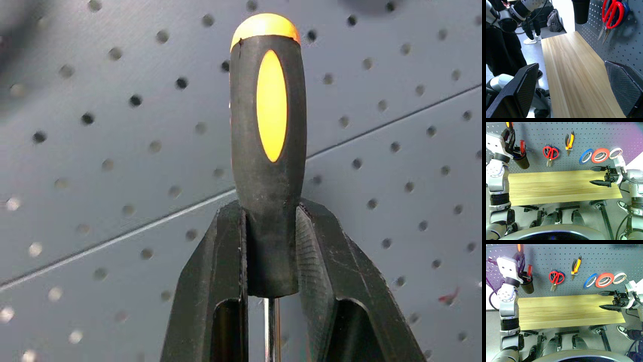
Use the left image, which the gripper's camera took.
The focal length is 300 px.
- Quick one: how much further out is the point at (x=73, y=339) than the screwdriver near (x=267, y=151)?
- 6 centimeters
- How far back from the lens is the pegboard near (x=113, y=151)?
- 14 centimeters
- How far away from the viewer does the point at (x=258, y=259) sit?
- 9 centimeters
